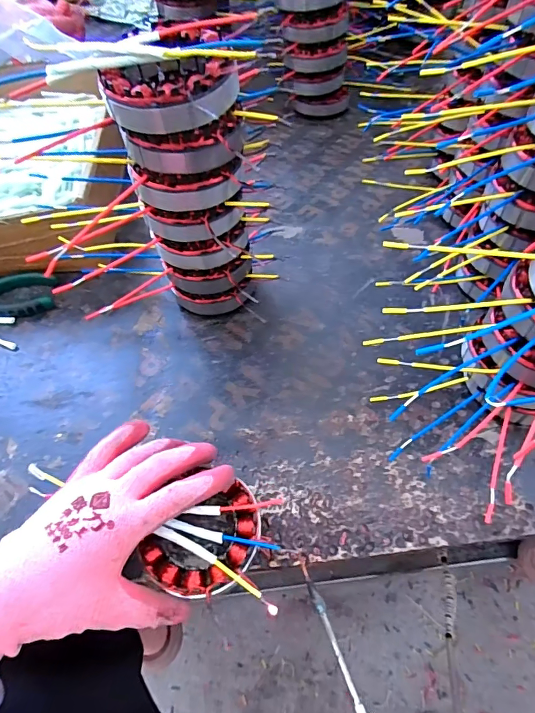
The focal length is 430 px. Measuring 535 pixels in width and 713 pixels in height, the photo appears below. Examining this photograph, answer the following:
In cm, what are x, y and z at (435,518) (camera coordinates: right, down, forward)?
(12.8, 12.4, 32.5)

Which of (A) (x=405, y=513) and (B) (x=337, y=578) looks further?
(B) (x=337, y=578)

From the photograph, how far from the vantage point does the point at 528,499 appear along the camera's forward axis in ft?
1.083

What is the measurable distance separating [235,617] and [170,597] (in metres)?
0.589

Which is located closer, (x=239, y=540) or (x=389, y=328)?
(x=239, y=540)

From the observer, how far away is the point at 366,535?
0.322 m

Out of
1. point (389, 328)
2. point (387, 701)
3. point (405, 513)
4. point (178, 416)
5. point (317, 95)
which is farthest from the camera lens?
point (387, 701)

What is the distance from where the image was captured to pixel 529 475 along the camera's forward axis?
34.2cm

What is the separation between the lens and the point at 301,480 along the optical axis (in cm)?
34.8

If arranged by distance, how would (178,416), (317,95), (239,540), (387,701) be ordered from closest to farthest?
(239,540) < (178,416) < (317,95) < (387,701)

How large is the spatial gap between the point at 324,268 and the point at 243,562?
30.8 cm

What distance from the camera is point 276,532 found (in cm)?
32.7

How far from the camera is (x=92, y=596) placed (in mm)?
246

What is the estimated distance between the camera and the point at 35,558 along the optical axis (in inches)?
9.35

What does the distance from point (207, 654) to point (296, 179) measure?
0.800 m

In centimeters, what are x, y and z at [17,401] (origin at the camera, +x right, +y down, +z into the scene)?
(-23.3, 4.2, 39.7)

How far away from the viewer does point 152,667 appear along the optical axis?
1.955ft

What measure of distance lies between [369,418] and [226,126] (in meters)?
0.255

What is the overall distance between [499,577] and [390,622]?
8.40 inches

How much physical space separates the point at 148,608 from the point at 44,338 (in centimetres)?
28.7

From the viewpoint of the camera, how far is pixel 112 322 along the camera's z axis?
1.461ft

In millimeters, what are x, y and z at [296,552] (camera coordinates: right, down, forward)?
(22, 147, 319)

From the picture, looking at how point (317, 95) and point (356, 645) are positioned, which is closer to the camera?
point (317, 95)
